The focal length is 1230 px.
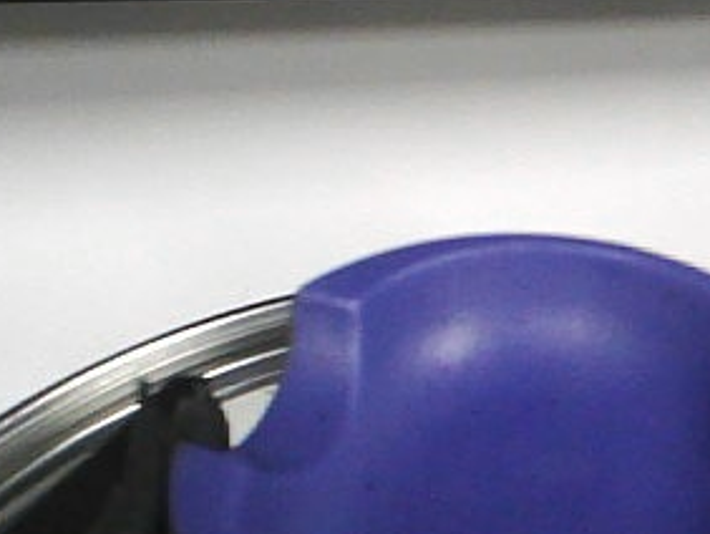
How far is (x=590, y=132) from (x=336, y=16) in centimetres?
11.1

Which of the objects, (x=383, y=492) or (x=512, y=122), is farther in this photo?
(x=512, y=122)

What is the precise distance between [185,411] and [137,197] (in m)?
0.311

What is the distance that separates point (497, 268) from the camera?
0.408ft

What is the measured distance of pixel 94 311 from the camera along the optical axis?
41.7 cm

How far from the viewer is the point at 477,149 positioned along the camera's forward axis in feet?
1.450

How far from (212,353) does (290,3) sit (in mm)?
228

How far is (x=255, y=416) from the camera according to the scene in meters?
0.194

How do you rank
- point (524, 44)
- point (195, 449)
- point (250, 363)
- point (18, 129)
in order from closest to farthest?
point (195, 449) < point (250, 363) < point (18, 129) < point (524, 44)

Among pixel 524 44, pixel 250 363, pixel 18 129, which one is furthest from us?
pixel 524 44

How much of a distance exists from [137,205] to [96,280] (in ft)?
0.089

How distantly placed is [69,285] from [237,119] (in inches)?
2.88

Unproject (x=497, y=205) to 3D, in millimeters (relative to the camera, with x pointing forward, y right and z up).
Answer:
(454, 52, 22)

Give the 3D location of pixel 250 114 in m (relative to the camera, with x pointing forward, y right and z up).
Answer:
(0.409, -0.034, 0.050)

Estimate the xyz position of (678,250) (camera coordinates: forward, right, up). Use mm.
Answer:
(488, 129, 5)

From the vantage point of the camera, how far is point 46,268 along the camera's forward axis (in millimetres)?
406

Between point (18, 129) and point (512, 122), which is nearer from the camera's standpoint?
point (18, 129)

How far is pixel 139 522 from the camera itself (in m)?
0.089

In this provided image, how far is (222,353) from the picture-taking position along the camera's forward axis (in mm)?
193

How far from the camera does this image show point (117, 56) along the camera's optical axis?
1.272ft

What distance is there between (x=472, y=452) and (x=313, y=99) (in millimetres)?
311

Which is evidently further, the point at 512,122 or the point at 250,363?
the point at 512,122

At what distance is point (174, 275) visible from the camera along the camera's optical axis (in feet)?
1.384
